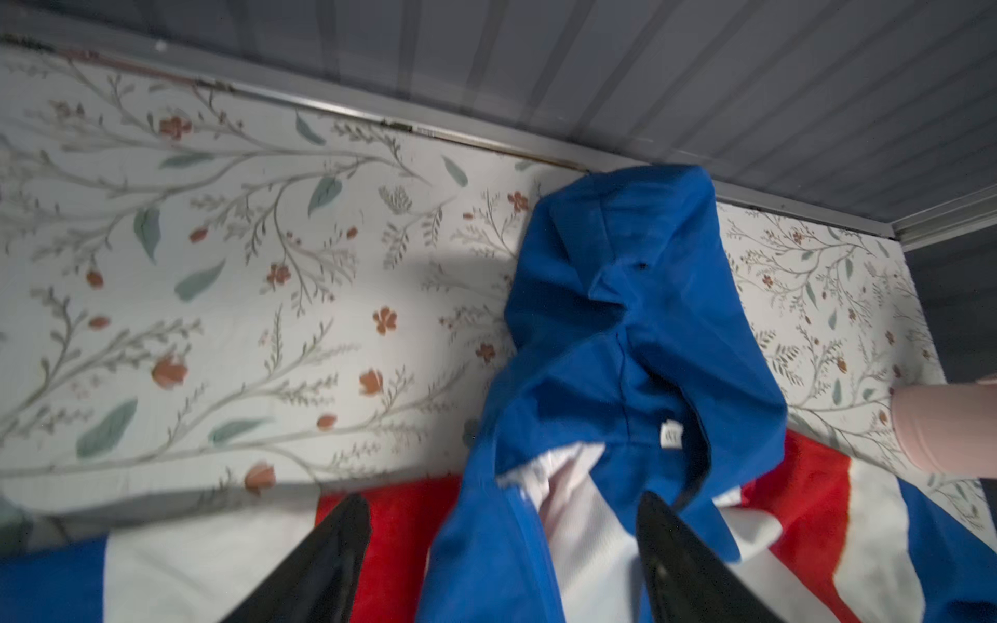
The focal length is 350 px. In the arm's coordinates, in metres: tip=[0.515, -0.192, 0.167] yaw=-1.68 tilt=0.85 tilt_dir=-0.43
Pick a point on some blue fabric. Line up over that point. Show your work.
Blue fabric: at (635, 340)
Where the gripper would land: (422, 467)
Offset right in the image ≈ 0.154 m
Offset up in the image ≈ 0.082 m
Image right, in the arm's axes = (cos(yaw), sin(yaw)) = (cos(-1.68), sin(-1.68)) = (-0.109, -0.994)
Image up, in the arm's axes = (-sin(yaw), cos(yaw)) = (0.994, -0.109)
Move = offset right · image right + offset up · image up = 0.154 · (-0.109, -0.994) + 0.082 · (0.994, -0.109) = (0.065, -0.162) m
Target = tip + move = (0.515, -0.192) + (0.065, -0.162) = (0.580, -0.354) m
Length of the move = √(0.065² + (-0.162)²) = 0.175 m
Lined up before the move (within 0.02 m)? 0.175 ≥ 0.02, so no
